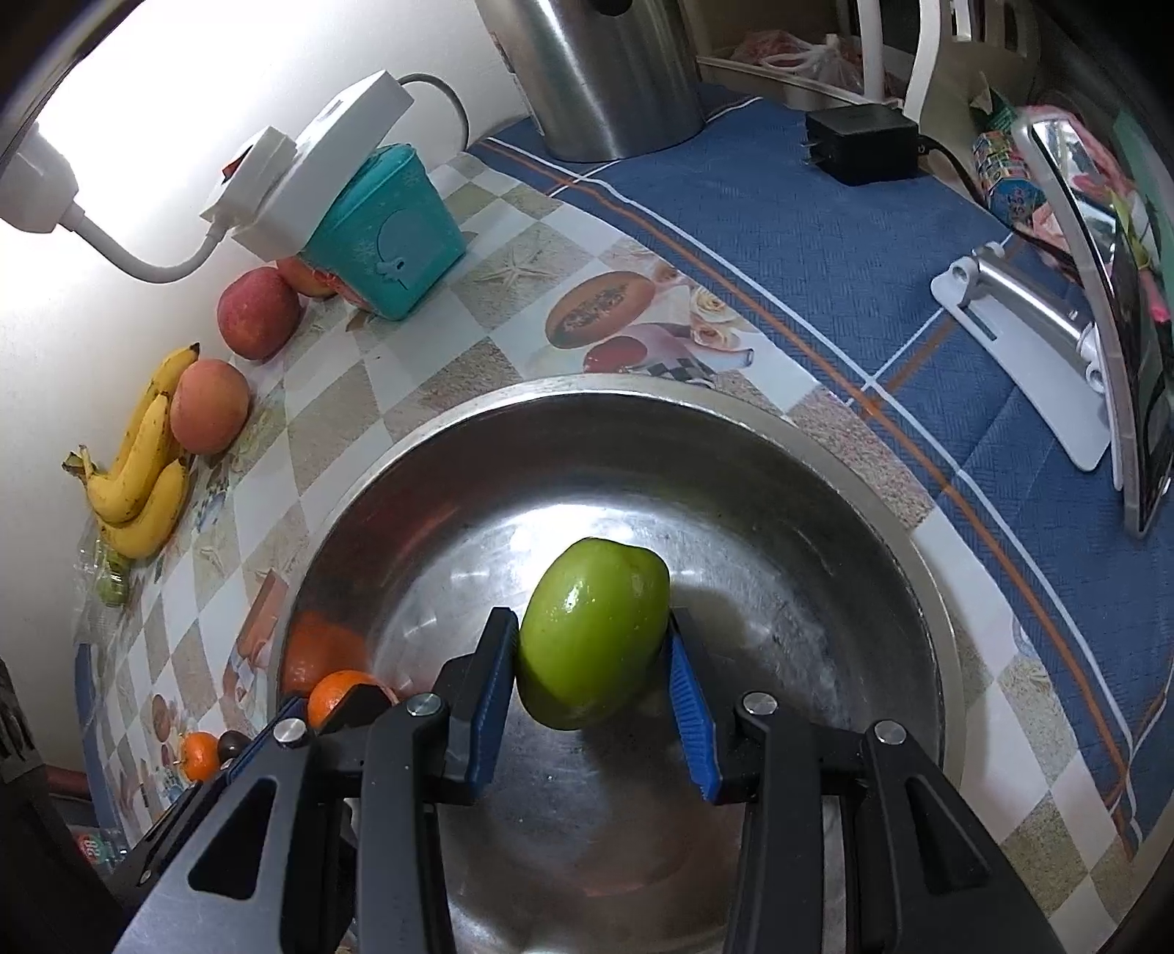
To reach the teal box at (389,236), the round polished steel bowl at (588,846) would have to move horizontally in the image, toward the left.
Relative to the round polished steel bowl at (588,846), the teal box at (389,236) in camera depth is farther.
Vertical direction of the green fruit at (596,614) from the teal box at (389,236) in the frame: down
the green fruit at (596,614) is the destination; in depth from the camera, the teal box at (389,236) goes closer
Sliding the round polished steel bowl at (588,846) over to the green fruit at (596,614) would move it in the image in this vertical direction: up.
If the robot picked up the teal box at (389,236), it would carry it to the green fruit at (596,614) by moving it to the right in the frame.
